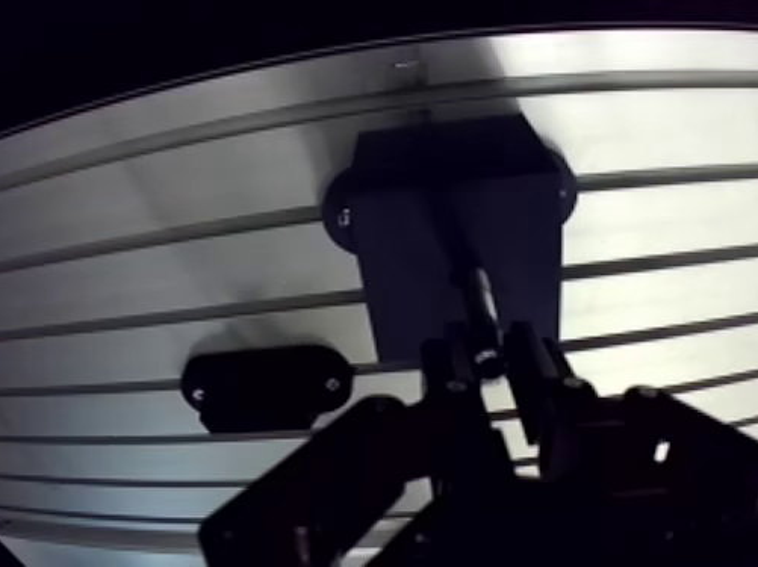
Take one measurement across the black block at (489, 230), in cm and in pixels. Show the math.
Actual size ≈ 7.9 cm
Endpoints: (350, 253), (568, 217)
Size in pixels = √((568 - 350)² + (253 - 217)²) = 221 px
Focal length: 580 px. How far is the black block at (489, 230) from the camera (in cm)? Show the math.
Depth = focal length · actual size / size in pixels = 580 · 7.9 / 221 = 20.7 cm
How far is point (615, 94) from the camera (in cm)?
23.7
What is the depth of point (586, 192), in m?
0.266
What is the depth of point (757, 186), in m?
0.258
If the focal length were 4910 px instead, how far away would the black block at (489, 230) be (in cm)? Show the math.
Depth = focal length · actual size / size in pixels = 4910 · 7.9 / 221 = 175.5 cm
